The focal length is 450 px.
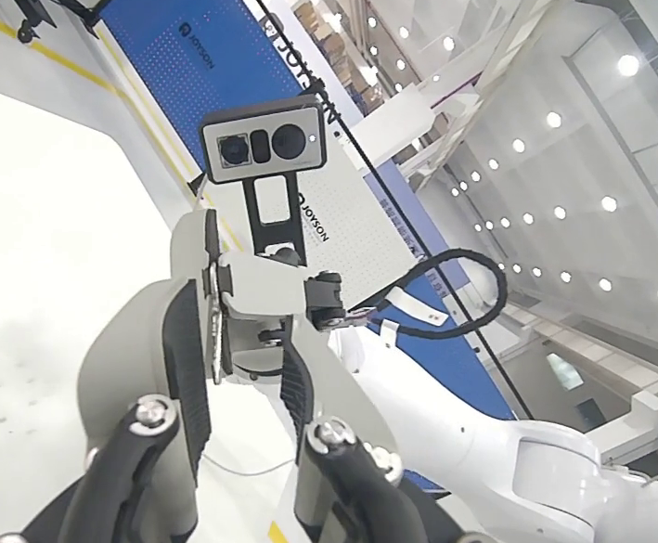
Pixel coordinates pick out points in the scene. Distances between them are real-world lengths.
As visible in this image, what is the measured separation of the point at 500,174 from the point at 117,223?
21.904 ft

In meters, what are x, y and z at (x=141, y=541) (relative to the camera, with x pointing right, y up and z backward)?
(-0.032, -0.046, -0.067)

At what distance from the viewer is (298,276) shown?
0.569 ft

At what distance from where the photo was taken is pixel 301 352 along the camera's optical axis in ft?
0.367

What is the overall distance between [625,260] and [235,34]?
4.830 metres

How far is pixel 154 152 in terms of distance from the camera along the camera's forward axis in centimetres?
304.2

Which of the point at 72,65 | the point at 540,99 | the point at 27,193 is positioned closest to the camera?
the point at 27,193

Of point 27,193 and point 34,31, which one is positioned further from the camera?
point 34,31

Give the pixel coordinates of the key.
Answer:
[217, 328]

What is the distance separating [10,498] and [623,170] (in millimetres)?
5697

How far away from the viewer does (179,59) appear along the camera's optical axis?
320.9 centimetres

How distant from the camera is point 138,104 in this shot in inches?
126.58

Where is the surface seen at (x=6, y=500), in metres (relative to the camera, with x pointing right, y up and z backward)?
(-0.196, -0.139, -0.225)

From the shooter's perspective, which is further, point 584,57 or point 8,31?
point 584,57

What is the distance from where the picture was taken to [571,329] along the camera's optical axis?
6.449m

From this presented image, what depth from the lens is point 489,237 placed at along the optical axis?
6.845m

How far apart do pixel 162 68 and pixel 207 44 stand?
36.6 centimetres

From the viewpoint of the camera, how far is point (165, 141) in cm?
326.1
